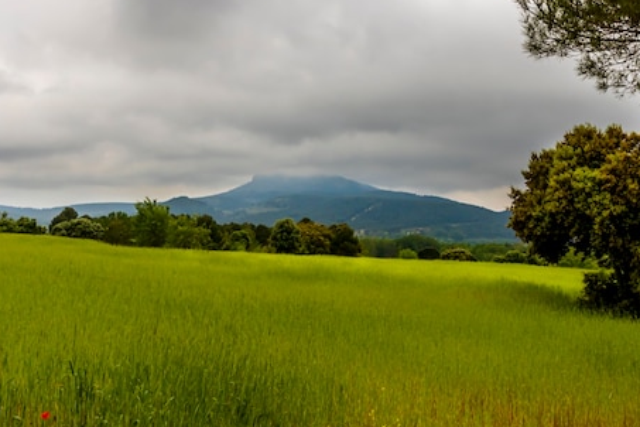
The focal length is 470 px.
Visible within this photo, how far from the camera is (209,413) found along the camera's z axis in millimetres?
4440

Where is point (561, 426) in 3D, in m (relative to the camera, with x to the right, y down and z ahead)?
(2.99, 2.64, 5.70)

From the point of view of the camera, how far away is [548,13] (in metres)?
7.90

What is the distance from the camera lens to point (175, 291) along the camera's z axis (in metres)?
13.7

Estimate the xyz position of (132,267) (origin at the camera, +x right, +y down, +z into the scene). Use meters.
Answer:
(-8.13, 2.38, 20.40)

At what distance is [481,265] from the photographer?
126ft

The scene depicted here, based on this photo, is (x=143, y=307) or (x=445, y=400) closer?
(x=445, y=400)

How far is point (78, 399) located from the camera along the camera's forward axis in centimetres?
430

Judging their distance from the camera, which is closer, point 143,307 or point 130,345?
point 130,345

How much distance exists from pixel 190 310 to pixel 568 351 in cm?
817

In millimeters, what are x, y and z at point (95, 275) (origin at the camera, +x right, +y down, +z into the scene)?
(-7731, 2140, 16230)

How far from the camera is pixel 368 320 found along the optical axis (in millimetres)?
11434

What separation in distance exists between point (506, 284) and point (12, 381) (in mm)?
21052

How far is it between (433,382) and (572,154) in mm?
13364

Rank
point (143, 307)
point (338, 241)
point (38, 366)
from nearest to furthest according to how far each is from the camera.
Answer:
point (38, 366), point (143, 307), point (338, 241)

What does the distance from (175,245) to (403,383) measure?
5126 centimetres

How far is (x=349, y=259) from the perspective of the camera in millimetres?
37050

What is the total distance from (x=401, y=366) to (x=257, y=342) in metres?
2.48

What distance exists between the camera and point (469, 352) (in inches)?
338

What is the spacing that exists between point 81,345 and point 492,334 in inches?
328

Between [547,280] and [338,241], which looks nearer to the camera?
[547,280]

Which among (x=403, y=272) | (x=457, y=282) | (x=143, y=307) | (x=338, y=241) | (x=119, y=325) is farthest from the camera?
(x=338, y=241)

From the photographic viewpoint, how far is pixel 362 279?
2275cm
